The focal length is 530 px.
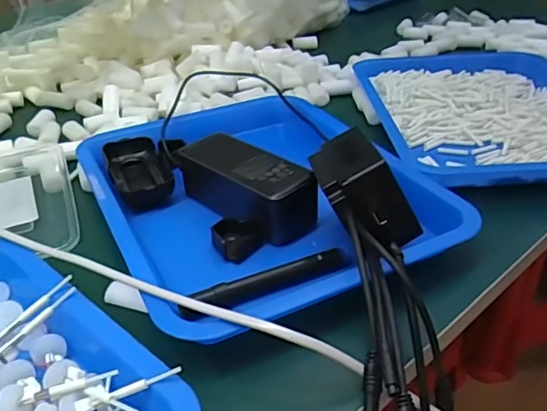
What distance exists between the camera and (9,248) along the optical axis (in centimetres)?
39.9

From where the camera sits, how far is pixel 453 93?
64.9 centimetres

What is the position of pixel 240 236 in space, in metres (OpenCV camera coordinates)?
(-0.027, 0.025, 0.439)

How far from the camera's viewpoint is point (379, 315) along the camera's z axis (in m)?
0.32

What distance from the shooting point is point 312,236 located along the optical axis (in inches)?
17.49

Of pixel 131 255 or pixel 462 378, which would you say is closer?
pixel 131 255

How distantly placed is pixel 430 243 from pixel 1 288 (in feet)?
1.09

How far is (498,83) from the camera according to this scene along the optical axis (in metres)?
0.67

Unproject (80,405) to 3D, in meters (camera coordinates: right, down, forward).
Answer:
(-0.102, 0.106, 0.283)

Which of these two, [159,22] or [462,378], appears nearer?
[159,22]

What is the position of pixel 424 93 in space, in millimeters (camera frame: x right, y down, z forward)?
(185, -137, 653)

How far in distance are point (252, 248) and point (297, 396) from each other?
13.9cm

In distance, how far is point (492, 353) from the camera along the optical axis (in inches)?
46.51

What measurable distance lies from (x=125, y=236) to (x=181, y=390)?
0.515 ft

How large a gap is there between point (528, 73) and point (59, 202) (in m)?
0.59

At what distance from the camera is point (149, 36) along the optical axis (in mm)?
730

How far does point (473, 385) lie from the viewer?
1176mm

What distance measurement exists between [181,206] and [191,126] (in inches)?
4.76

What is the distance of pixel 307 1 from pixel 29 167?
53.9 centimetres

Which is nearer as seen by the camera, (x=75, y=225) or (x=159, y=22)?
(x=75, y=225)

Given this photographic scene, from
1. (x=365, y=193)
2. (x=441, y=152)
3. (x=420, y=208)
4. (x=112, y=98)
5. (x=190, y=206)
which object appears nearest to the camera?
(x=365, y=193)

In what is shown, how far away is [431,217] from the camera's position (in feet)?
1.43

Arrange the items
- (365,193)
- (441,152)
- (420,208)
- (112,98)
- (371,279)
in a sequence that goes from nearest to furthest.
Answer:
1. (371,279)
2. (365,193)
3. (420,208)
4. (441,152)
5. (112,98)
